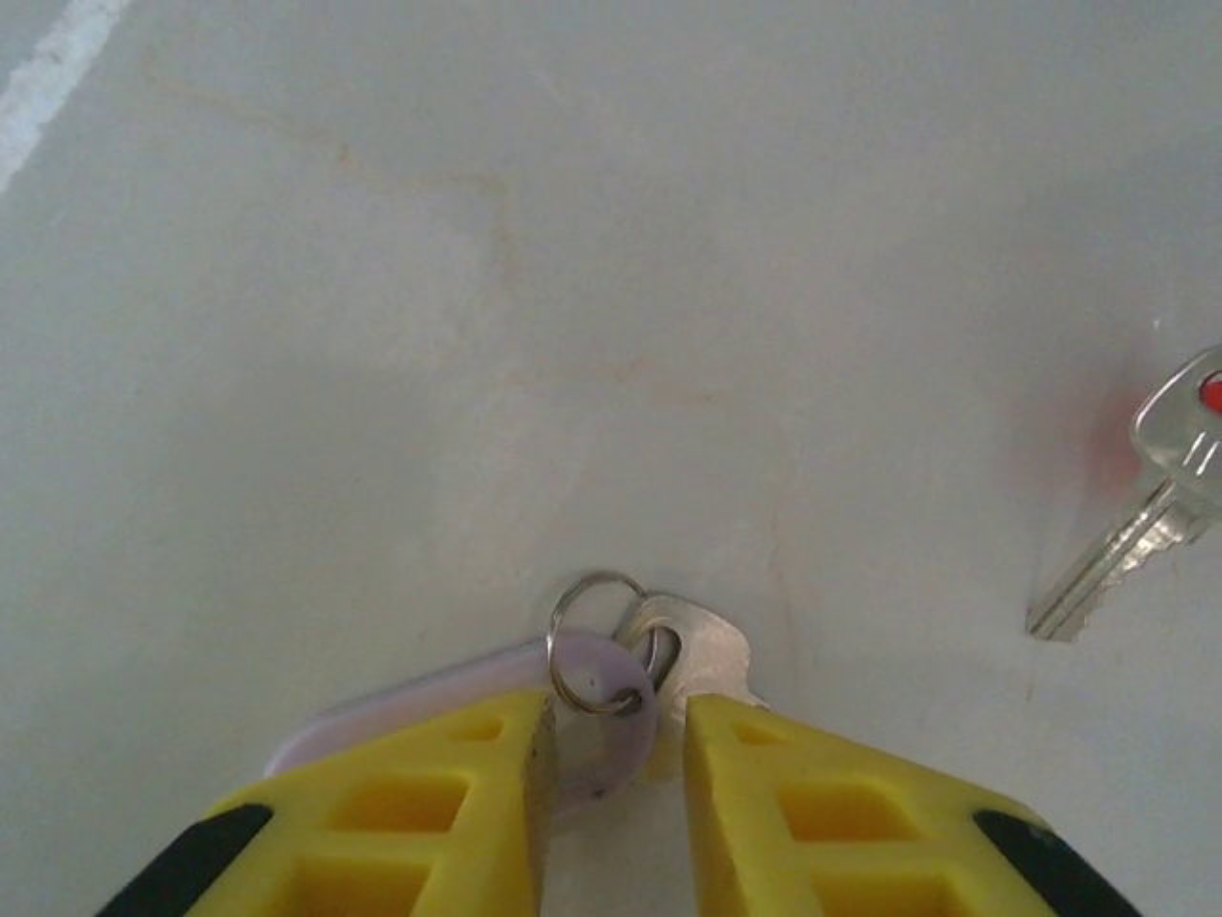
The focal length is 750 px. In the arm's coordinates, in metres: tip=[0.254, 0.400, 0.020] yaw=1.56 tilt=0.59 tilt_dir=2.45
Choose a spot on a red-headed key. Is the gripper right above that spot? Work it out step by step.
Red-headed key: pixel (1146, 501)
Going straight down, the gripper lands at: (604, 715)
Gap right in the picture ≈ 0.102 m
Gap up in the picture ≈ 0.025 m
Picture right, in the arm's axes = (cos(yaw), sin(yaw)) = (cos(1.56), sin(1.56)) = (0.011, 1.000)
Picture up, in the arm's axes = (-sin(yaw), cos(yaw)) = (-1.000, 0.011)
Move = gap right · picture right + gap up · picture up = 0.102 · (0.011, 1.000) + 0.025 · (-1.000, 0.011) = (-0.024, 0.102) m
New position = tip + move = (0.254, 0.400) + (-0.024, 0.102) = (0.230, 0.502) m
Distance to move = √((-0.024)² + 0.102²) = 0.105 m
Lined up (within 0.02 m)? 0.105 ≥ 0.02, so no
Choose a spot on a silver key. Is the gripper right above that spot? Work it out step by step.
Silver key: pixel (705, 652)
Going straight down, the gripper lands at: (604, 715)
Gap right in the picture ≈ 0.015 m
Gap up in the picture ≈ 0.006 m
Picture right, in the arm's axes = (cos(yaw), sin(yaw)) = (cos(1.56), sin(1.56)) = (0.011, 1.000)
Picture up, in the arm's axes = (-sin(yaw), cos(yaw)) = (-1.000, 0.011)
Move = gap right · picture right + gap up · picture up = 0.015 · (0.011, 1.000) + 0.006 · (-1.000, 0.011) = (-0.006, 0.015) m
New position = tip + move = (0.254, 0.400) + (-0.006, 0.015) = (0.248, 0.415) m
Distance to move = √((-0.006)² + 0.015²) = 0.016 m
Lined up (within 0.02 m)? 0.016 < 0.02, so yes
